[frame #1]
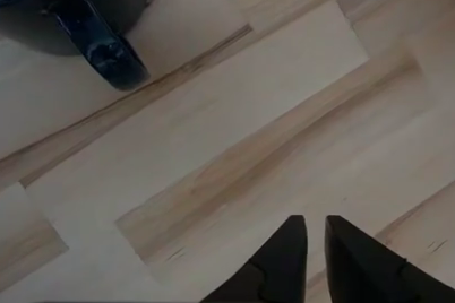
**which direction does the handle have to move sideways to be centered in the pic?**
Right

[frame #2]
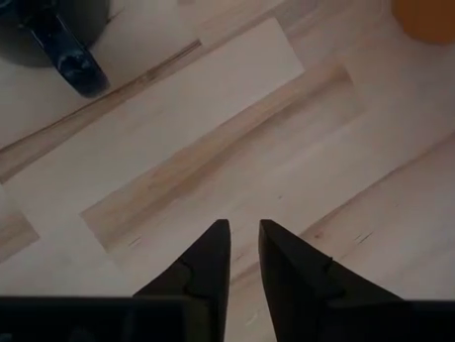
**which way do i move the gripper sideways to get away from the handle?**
Right

